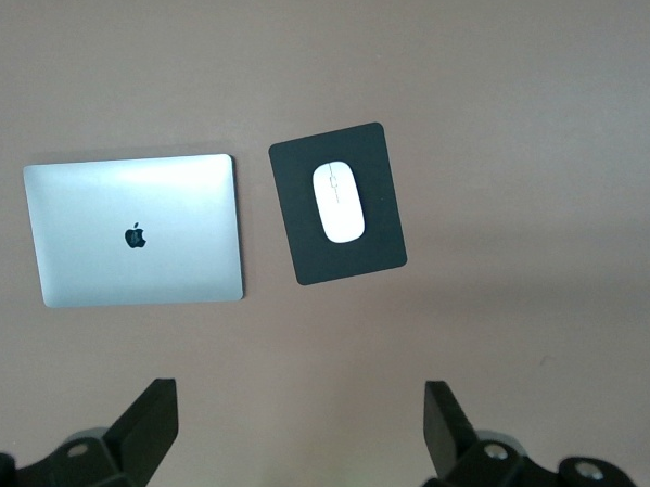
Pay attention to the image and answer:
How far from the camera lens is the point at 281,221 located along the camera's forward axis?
610mm

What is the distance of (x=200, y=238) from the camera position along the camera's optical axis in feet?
1.993

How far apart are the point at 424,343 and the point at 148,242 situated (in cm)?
43.6

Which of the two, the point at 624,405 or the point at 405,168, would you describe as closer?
the point at 405,168

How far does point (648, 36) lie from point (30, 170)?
2.878ft

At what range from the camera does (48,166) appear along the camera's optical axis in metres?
0.601

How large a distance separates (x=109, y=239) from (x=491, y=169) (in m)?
0.559

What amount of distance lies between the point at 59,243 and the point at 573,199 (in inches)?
29.52

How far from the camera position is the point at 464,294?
619mm

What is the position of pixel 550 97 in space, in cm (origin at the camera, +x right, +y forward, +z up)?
(31.2, 57.5, 20.2)

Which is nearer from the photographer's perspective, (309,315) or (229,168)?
(229,168)

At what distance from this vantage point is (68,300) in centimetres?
63.3

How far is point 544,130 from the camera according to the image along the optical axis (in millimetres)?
582

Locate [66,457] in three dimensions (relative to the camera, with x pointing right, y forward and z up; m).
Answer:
(-0.063, 0.101, -0.052)

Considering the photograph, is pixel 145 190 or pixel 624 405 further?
pixel 624 405

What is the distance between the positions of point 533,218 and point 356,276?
26.7 cm

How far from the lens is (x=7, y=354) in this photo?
652 millimetres

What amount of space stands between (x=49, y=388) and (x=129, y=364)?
0.453ft

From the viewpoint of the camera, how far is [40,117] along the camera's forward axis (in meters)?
0.597

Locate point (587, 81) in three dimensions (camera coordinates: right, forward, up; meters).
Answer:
(0.361, 0.570, 0.222)

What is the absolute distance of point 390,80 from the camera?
0.577m
